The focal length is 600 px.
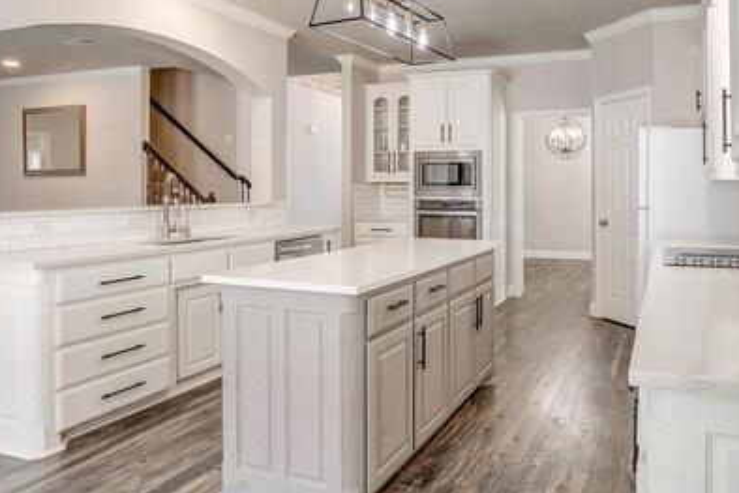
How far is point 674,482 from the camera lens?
3.70 feet

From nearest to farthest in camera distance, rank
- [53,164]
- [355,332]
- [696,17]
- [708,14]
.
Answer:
[355,332] < [708,14] < [696,17] < [53,164]

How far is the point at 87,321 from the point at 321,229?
201 cm

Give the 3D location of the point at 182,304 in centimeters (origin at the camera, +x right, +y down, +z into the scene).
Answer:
(-104, 32, 368)

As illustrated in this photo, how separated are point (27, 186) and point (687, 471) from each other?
349 inches

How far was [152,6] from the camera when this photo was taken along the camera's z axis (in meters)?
4.11

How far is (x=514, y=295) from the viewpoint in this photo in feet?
20.6

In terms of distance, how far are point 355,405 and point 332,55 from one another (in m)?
4.72

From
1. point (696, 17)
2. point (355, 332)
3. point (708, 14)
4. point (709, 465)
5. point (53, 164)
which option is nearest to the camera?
point (709, 465)

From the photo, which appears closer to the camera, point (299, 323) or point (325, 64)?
point (299, 323)

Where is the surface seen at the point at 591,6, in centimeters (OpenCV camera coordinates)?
(172, -186, 429)

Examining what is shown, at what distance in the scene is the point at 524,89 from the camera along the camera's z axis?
6077mm

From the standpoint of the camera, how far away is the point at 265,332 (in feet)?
7.71

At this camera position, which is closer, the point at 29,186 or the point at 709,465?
the point at 709,465

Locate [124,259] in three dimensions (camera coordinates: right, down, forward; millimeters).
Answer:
(-1228, 51, 3322)

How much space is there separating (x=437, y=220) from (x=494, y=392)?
2516mm

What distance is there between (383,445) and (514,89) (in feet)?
15.3

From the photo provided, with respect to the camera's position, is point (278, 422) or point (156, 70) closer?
point (278, 422)

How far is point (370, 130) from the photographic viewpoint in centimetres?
642

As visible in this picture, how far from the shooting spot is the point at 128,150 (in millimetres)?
7537

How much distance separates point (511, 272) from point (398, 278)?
4.17 metres

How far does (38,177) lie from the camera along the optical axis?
8.29 meters

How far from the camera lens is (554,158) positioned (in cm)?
901
